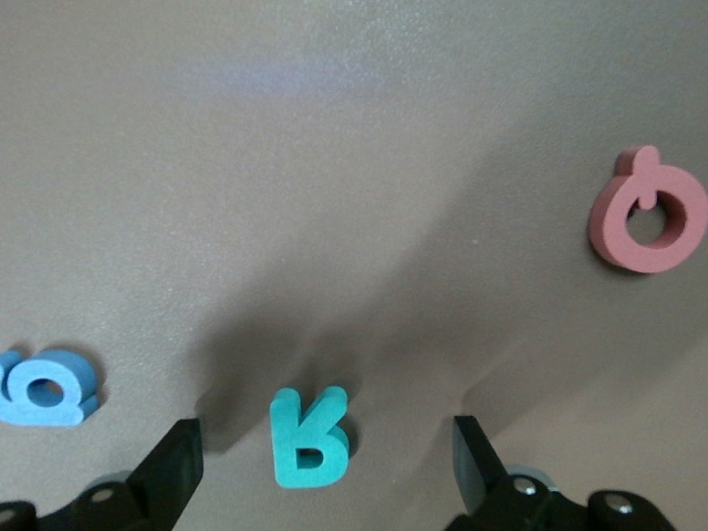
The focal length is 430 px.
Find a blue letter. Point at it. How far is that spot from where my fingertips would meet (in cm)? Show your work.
Where the fingertips would meet: pixel (328, 423), depth ≈ 16.4 cm
Blue letter: pixel (311, 447), depth ≈ 14.3 cm
Forward = object depth − fingertip depth = 14.3 − 16.4 = -2.1 cm
Right of the fingertips ≈ -0.4 cm
Down from the fingertips ≈ 0.1 cm
Distance = √(forward² + right² + down²) = √((-2.1)² + (-0.4)² + 0.1²) = 2.1 cm
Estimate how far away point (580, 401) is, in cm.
15.1
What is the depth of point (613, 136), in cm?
13.4
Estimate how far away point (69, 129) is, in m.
0.131
